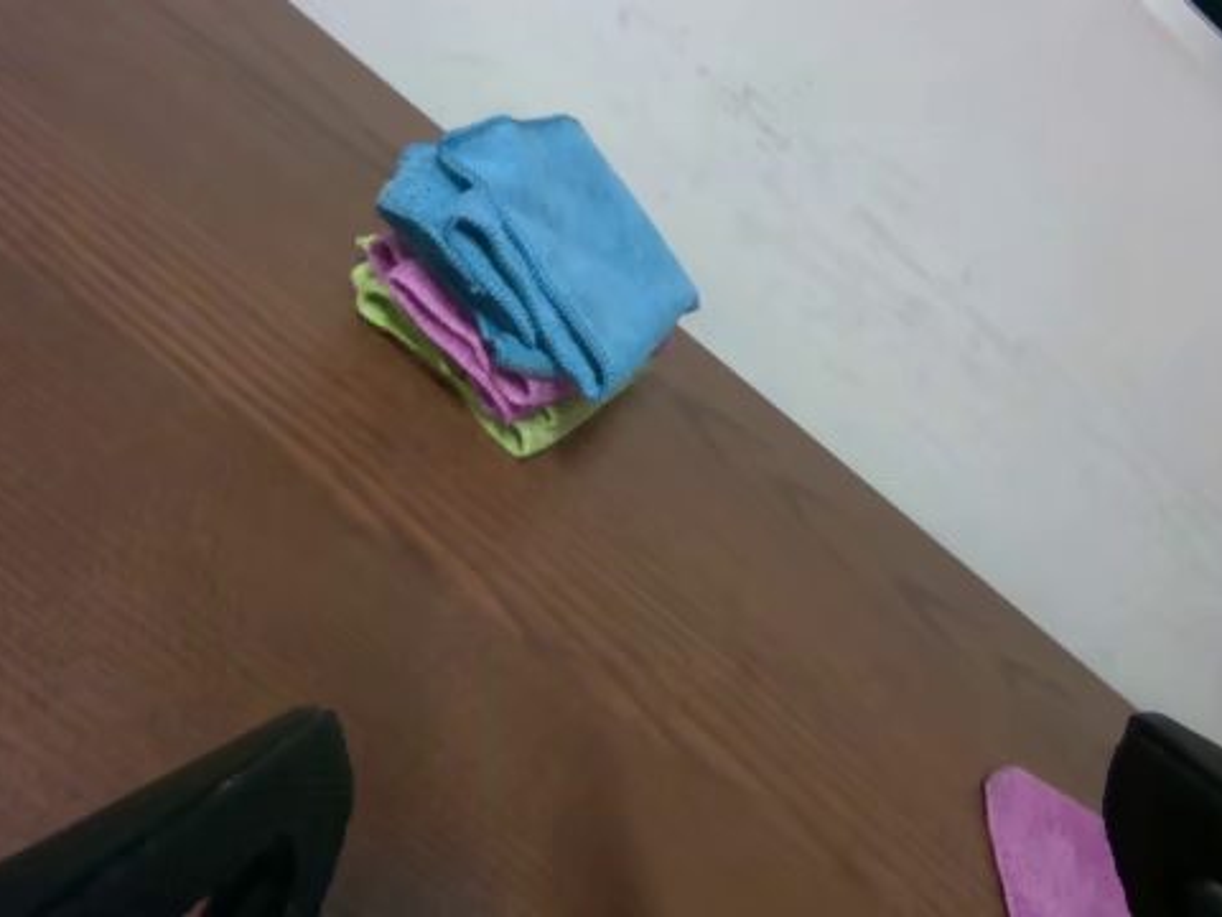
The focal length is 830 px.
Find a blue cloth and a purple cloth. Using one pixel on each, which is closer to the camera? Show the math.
Blue cloth: pixel (507, 205), depth: about 34.3 cm
Purple cloth: pixel (1052, 852), depth: about 44.8 cm
Comparison: 34.3 < 44.8
Answer: blue cloth
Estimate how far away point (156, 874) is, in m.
0.07
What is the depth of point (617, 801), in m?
0.29
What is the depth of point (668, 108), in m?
0.61
